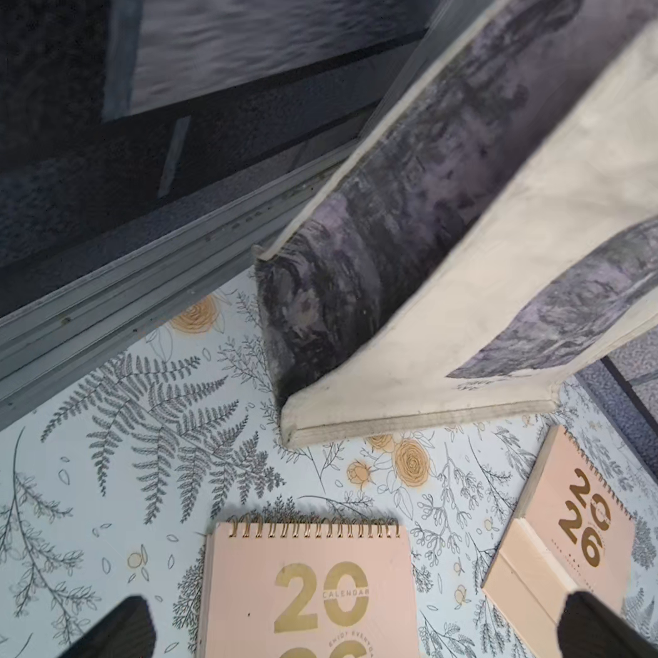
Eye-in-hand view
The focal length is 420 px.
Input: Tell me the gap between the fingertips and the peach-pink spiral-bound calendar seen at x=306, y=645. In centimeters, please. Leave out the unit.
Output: 20.6
